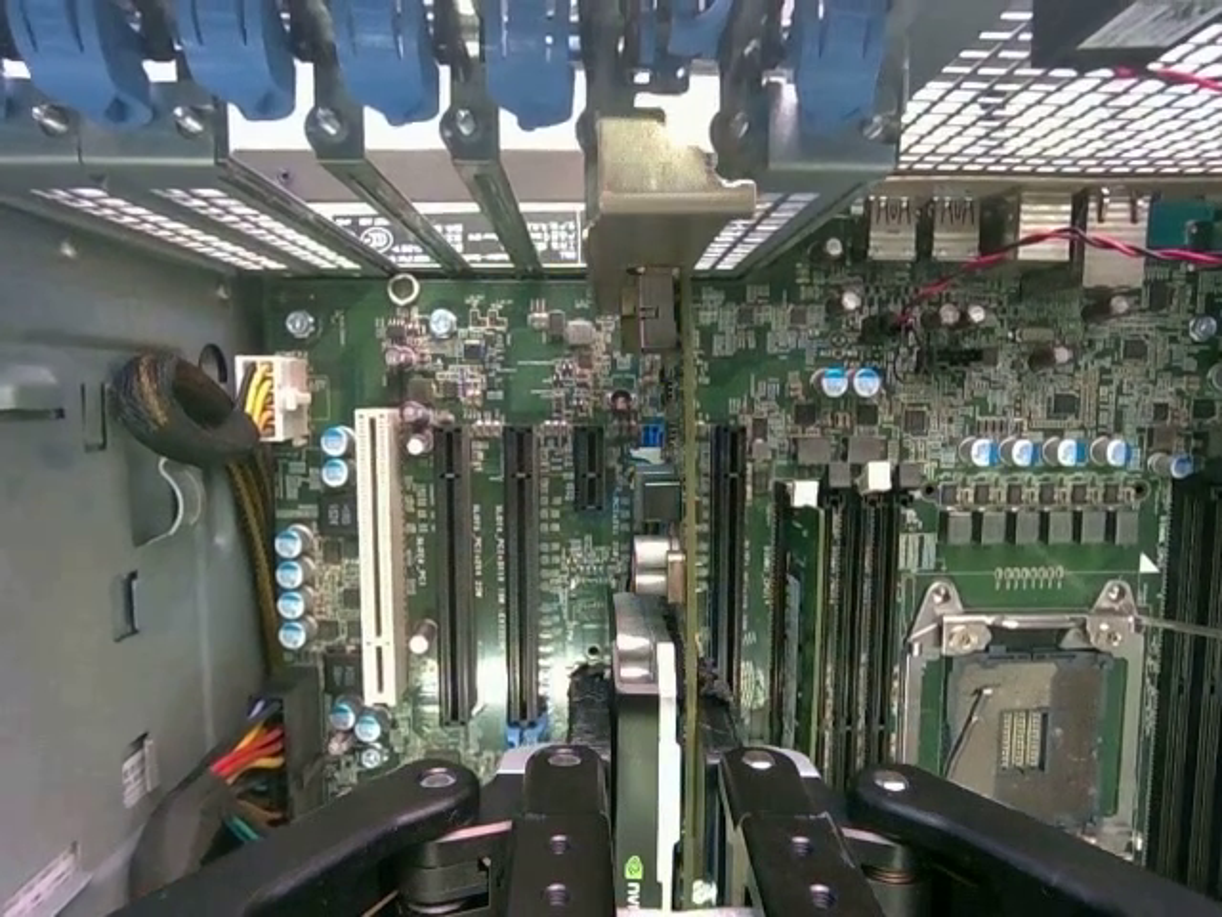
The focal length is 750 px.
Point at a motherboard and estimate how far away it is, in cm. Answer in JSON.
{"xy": [940, 486], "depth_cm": 22.8}
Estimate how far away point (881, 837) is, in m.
0.10
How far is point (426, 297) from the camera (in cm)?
22.0
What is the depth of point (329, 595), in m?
0.23
